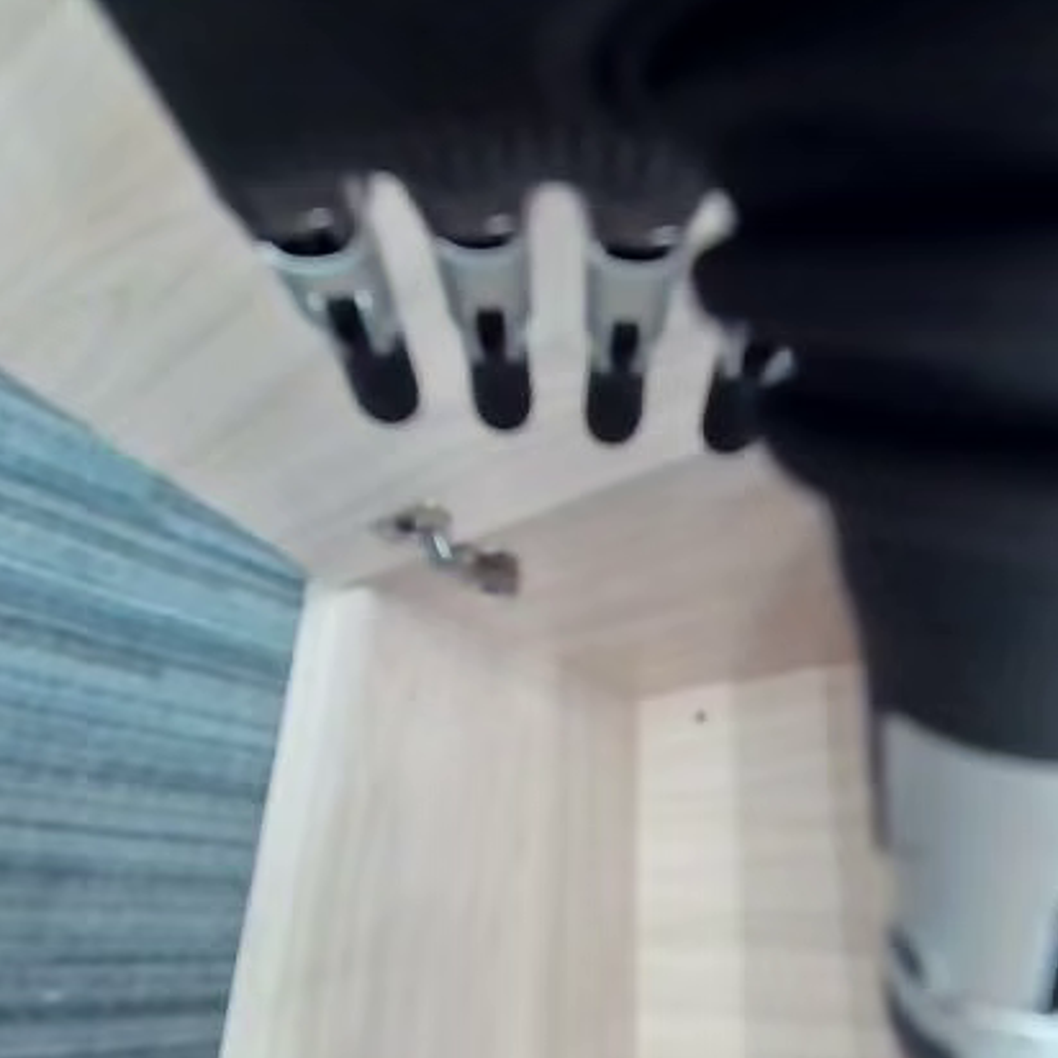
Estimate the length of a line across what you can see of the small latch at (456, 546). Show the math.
Actual size ≈ 9.2 cm
Endpoints: (400, 514), (517, 582)
Size in pixels = sqrt((517 - 400)^2 + (582 - 514)^2) = 135 px
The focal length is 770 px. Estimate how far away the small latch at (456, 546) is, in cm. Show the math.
Distance = focal length * actual size / size in pixels = 770 * 9.2 / 135 = 52.5 cm
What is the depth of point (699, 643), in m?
0.627
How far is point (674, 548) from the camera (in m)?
0.472
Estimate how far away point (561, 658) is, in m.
0.672
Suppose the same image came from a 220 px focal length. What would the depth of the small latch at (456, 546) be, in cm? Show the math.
Distance = focal length * actual size / size in pixels = 220 * 9.2 / 135 = 15.0 cm
